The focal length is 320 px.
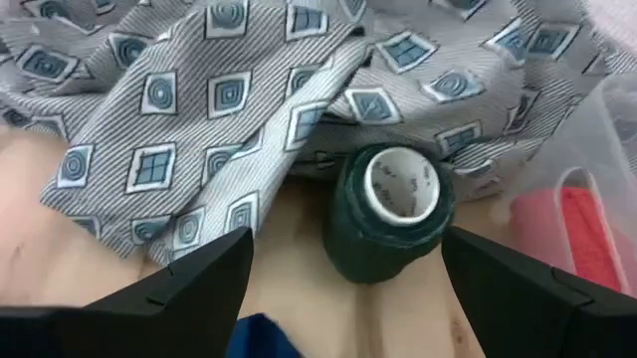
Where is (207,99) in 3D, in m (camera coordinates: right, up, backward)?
(-0.045, 0.032, -0.126)

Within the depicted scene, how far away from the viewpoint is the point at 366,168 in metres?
0.12

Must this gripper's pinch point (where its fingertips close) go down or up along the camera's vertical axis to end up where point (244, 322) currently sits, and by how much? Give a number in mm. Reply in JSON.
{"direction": "down", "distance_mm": 36}

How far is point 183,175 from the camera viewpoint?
0.417 ft

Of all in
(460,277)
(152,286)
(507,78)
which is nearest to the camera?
(152,286)

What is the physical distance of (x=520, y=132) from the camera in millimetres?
153

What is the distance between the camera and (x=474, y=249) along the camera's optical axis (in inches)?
3.50

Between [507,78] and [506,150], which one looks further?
[506,150]

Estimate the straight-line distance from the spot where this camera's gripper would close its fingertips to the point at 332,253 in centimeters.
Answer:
4.4

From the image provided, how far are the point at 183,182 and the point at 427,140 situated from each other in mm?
98

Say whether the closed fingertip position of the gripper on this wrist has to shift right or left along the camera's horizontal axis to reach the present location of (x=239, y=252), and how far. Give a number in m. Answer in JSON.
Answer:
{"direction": "left", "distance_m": 0.033}

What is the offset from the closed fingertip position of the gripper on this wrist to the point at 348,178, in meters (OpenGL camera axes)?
(0.000, 0.020, -0.014)

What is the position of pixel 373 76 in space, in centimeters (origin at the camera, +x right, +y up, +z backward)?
(2.0, 4.1, -12.5)

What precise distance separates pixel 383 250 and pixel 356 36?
0.286ft

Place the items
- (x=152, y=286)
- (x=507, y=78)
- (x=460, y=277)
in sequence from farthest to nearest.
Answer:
(x=507, y=78)
(x=460, y=277)
(x=152, y=286)

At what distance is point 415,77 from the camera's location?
4.88 inches

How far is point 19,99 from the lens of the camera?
0.13 metres

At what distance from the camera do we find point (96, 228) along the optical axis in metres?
0.13

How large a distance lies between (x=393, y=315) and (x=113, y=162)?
13.6cm

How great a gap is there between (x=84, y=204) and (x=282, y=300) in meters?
0.09

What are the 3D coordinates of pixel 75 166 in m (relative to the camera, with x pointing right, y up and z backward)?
(-0.097, 0.006, -0.126)

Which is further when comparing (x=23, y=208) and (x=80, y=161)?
(x=23, y=208)

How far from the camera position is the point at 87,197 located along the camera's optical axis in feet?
0.41

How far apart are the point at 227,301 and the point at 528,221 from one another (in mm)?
154

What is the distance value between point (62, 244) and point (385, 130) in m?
0.15

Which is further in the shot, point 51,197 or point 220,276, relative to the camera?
point 51,197

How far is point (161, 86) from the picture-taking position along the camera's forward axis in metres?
0.12
